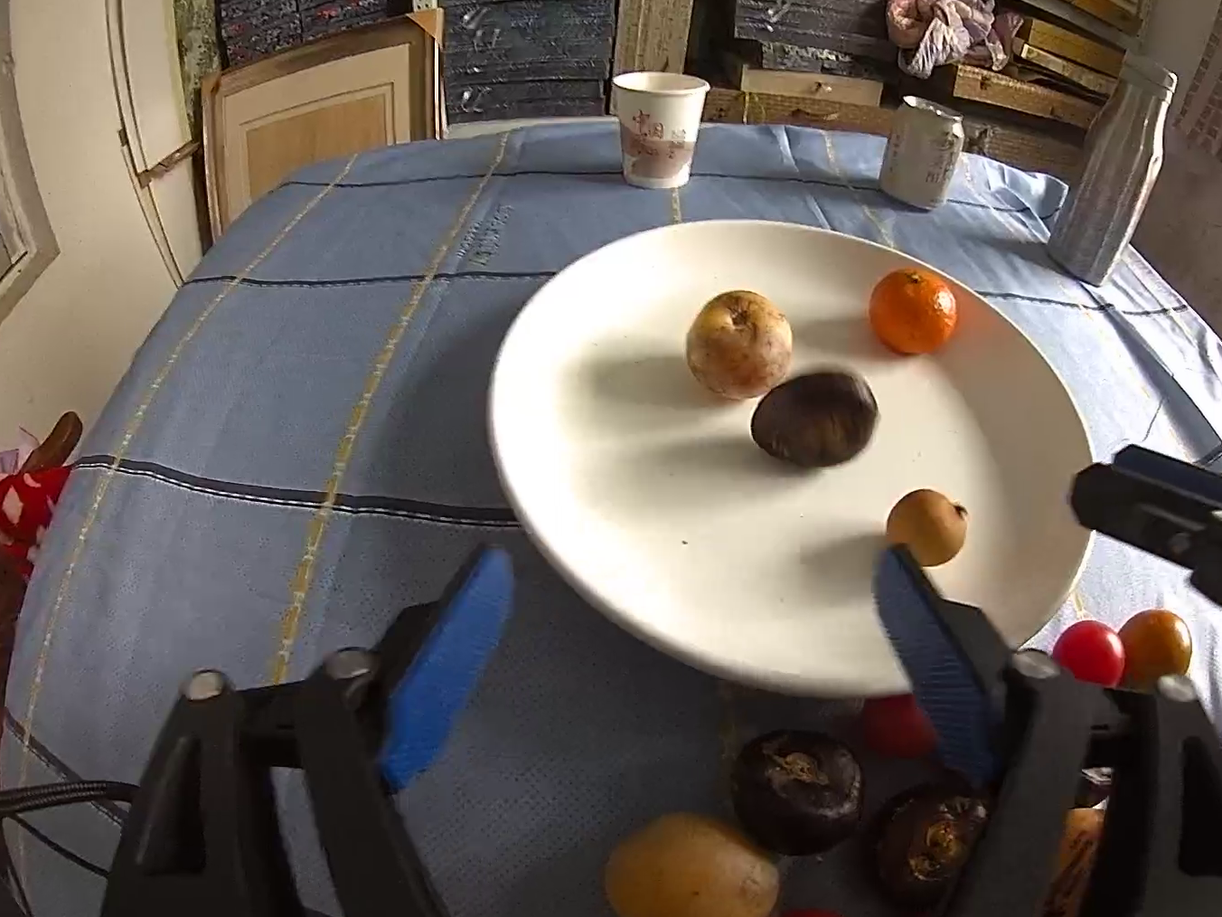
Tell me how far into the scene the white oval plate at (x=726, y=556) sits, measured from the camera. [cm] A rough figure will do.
19 centimetres.
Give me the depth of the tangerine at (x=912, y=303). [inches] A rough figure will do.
10 inches.
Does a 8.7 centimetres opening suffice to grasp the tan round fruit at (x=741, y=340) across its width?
Yes.
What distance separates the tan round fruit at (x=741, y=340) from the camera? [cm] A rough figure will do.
22 centimetres.
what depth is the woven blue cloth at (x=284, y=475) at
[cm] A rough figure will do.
20 centimetres.
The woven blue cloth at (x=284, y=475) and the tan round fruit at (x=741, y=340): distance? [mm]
210 millimetres.
